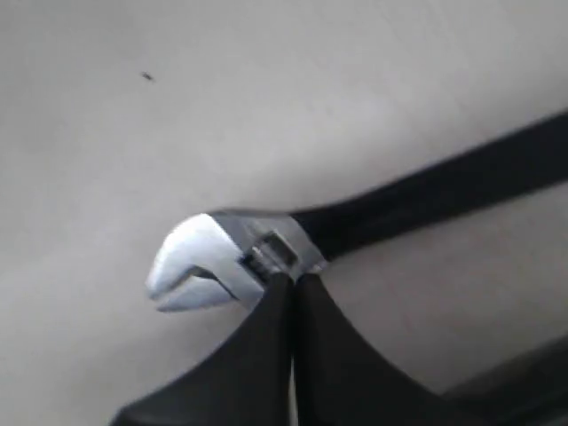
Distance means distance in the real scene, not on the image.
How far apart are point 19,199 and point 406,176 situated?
0.145m

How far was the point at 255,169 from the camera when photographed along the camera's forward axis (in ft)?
0.526

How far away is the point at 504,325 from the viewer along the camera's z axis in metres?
0.156

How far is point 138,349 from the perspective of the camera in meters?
0.167

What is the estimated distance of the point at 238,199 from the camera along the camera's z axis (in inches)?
6.36

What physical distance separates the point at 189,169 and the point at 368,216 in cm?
6.8

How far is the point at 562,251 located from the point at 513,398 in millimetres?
53

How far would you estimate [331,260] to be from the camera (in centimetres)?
15.7

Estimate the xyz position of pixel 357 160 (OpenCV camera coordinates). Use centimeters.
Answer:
(2.7, -1.3, 15.7)

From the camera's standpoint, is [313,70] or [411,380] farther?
[313,70]

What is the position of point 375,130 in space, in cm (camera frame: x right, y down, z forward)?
(3.3, -2.3, 15.6)

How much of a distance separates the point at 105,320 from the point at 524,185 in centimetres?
15.9

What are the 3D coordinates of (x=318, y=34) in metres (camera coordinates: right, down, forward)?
(0.013, -0.058, 0.158)

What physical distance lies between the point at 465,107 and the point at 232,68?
0.275 feet

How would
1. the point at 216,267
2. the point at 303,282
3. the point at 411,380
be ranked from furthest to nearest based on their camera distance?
the point at 216,267 > the point at 303,282 > the point at 411,380

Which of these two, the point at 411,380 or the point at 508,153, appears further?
the point at 508,153

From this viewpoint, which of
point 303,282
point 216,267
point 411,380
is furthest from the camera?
point 216,267

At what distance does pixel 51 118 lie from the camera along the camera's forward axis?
0.167 m

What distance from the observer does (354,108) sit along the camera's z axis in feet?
0.514

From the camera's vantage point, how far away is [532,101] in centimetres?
15.1

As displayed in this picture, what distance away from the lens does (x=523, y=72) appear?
15.2 centimetres

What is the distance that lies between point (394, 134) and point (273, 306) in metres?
0.087

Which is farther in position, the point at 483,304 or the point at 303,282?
the point at 483,304
